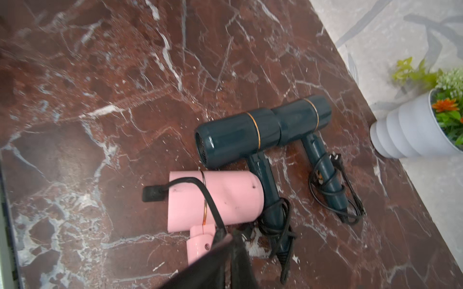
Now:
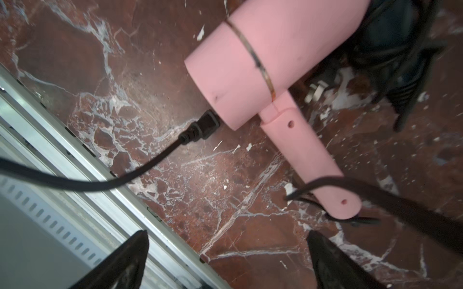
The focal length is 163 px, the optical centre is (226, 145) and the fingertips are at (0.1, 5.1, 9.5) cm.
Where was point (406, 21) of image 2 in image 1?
[281, 218]
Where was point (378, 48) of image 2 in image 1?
[270, 226]
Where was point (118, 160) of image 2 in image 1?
[40, 260]
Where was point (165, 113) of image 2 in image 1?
[126, 222]
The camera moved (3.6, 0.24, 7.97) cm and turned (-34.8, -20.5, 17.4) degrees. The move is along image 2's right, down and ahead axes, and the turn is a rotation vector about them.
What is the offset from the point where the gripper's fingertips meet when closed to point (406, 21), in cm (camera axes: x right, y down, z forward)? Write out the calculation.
Same point in image 1: (281, 218)
Lens distortion: small, but non-square pixels can throw off triangulation
Estimated depth ≈ 11.0 cm
Right of the camera ≈ 12.2 cm
Down from the camera ≈ -7.8 cm
From the fingertips = (right, down, depth) − fingertips = (12.2, -7.8, 11.0) − (0.1, 5.1, 9.5) = (12.1, -12.9, 1.5) cm
Between the fingers? no
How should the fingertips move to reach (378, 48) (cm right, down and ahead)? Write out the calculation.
Same point in image 1: (270, 226)
Lens distortion: small, but non-square pixels can throw off triangulation
Estimated depth ≈ 12.1 cm
Right of the camera ≈ 11.4 cm
Down from the camera ≈ -6.8 cm
From the fingertips = (right, down, depth) − fingertips = (11.4, -6.8, 12.1) − (0.1, 5.1, 9.5) = (11.3, -11.9, 2.6) cm
Between the fingers? no
